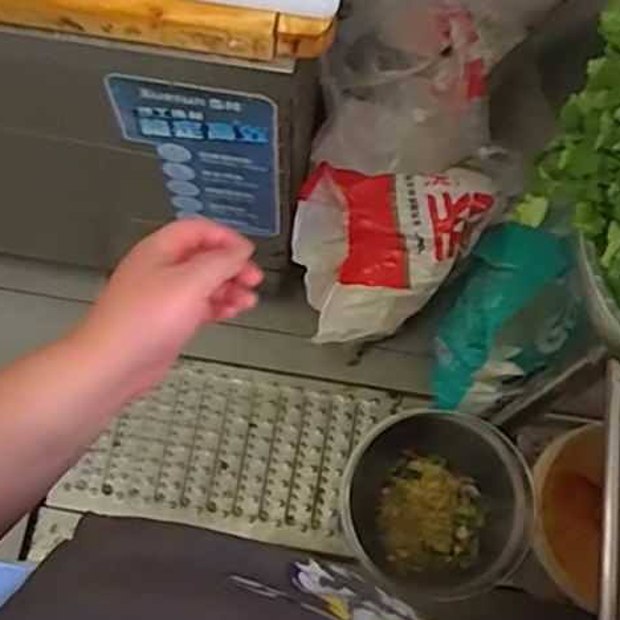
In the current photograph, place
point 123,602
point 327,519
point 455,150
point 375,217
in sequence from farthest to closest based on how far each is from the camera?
point 327,519
point 455,150
point 375,217
point 123,602

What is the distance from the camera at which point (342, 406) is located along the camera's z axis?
135.0 centimetres

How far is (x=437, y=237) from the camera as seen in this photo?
1017mm

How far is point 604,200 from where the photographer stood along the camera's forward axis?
514mm

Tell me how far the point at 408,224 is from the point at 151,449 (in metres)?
0.61

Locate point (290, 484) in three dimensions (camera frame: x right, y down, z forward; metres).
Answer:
(-0.032, 0.292, 1.304)

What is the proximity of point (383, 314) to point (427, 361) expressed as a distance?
34.9cm

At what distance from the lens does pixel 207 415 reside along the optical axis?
1.35 metres

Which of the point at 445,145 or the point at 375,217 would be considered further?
the point at 445,145

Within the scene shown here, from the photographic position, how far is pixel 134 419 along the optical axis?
1.33 m

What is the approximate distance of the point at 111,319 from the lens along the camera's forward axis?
1.436ft

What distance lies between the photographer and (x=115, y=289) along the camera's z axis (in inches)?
17.62

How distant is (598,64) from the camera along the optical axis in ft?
1.70

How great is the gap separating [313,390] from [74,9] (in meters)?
0.84

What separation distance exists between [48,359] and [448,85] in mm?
852

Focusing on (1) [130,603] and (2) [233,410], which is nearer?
(1) [130,603]

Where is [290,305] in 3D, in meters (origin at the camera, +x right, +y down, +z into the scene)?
(-0.034, -0.008, 1.377)

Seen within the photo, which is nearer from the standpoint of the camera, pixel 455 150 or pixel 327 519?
pixel 455 150

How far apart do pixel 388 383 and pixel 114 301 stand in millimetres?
972

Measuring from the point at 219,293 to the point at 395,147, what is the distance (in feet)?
2.39

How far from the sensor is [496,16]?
3.746ft

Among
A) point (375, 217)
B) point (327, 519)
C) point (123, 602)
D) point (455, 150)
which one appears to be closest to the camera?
point (123, 602)

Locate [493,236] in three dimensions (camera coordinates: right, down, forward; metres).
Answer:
(0.277, -0.111, 1.177)
